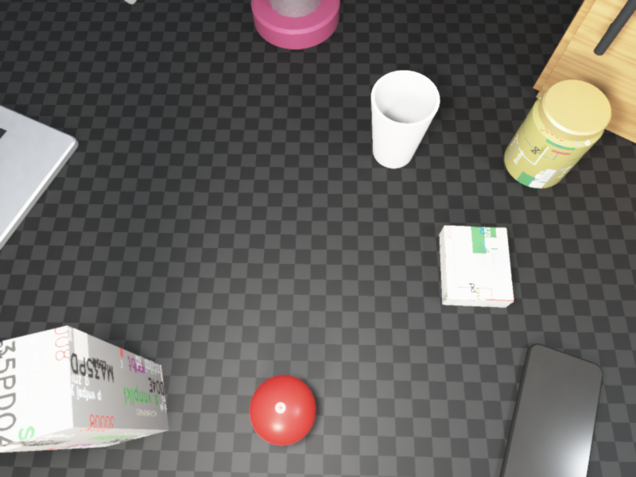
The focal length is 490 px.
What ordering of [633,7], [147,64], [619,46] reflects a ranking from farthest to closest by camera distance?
[147,64], [619,46], [633,7]

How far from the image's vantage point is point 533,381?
1.659ft

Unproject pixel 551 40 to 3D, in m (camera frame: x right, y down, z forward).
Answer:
(0.324, -0.275, 0.682)

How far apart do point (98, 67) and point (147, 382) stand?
17.69 inches

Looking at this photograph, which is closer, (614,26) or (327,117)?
(614,26)

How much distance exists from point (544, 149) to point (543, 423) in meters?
0.283

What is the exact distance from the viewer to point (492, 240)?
544mm

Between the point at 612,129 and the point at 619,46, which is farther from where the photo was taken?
the point at 612,129

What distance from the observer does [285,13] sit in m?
0.655

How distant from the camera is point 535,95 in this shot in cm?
64.8

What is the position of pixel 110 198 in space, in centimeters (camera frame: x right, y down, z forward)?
(-25.4, -4.9, 60.1)

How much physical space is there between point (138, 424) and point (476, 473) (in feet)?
1.062

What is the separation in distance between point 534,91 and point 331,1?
0.980 feet

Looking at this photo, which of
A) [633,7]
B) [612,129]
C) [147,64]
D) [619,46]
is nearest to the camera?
[633,7]

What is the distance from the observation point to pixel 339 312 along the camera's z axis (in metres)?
0.544

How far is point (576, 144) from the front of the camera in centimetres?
50.6

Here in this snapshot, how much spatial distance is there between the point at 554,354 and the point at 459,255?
0.141 metres

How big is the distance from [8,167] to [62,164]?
0.207 ft

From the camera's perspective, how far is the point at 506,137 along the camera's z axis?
62.5 centimetres

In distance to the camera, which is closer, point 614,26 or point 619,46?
point 614,26

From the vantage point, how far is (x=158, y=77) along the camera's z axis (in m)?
0.669

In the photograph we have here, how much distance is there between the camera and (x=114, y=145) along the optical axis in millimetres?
629

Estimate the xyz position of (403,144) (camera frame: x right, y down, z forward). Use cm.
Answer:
(9.6, -10.5, 54.9)
